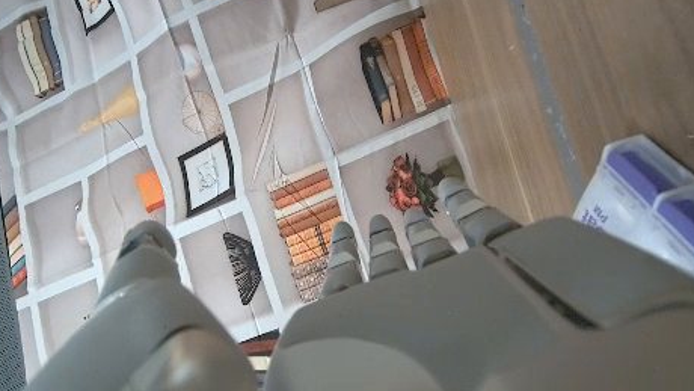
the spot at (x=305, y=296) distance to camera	529 millimetres.
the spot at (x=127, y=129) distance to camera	584 millimetres.
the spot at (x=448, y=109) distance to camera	515 millimetres.
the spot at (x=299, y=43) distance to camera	558 millimetres.
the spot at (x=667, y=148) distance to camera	159 millimetres.
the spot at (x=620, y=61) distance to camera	171 millimetres.
